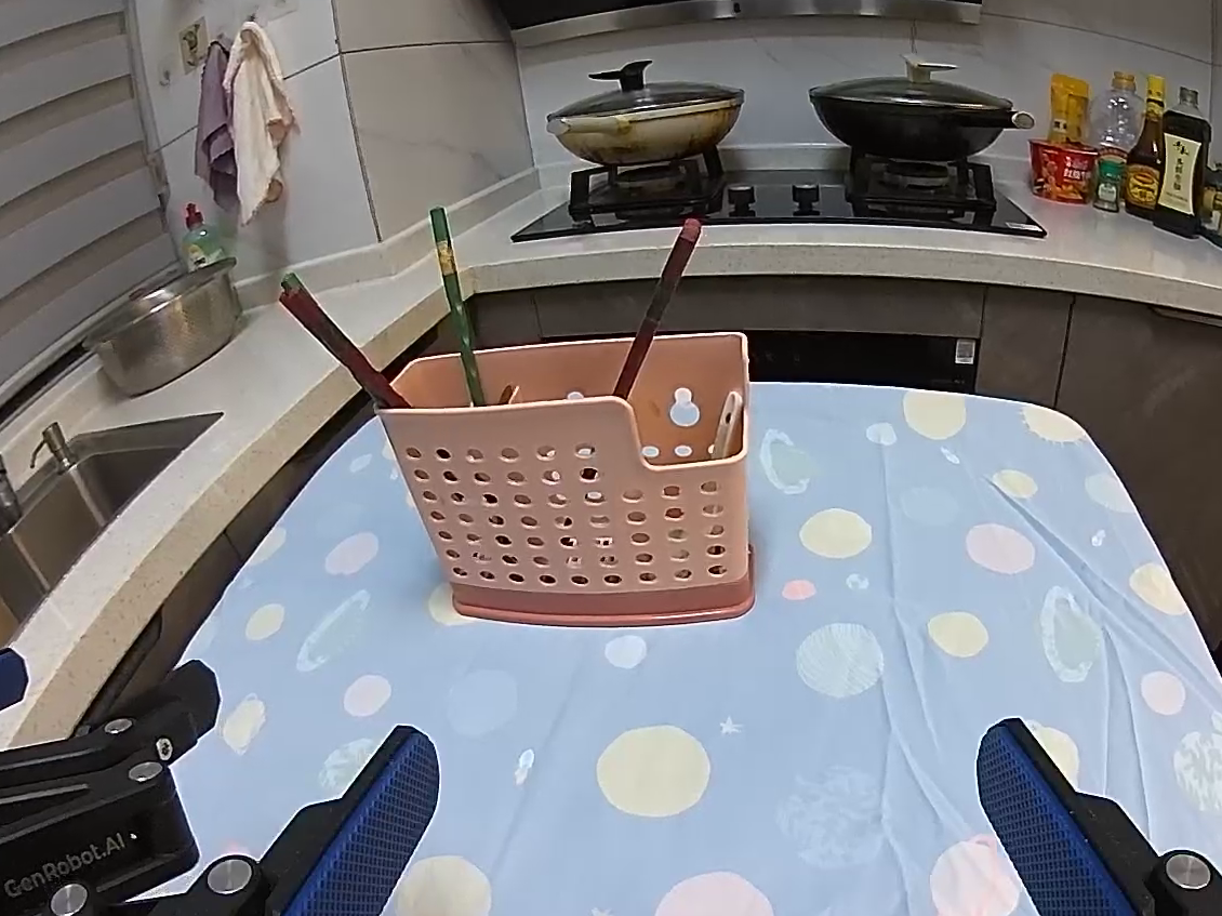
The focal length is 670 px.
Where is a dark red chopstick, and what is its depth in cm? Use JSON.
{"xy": [293, 295], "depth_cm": 23.7}
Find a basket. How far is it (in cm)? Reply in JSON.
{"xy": [570, 505], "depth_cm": 32.3}
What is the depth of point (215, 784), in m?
0.290
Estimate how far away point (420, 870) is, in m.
0.263
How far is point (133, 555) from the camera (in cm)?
37.1
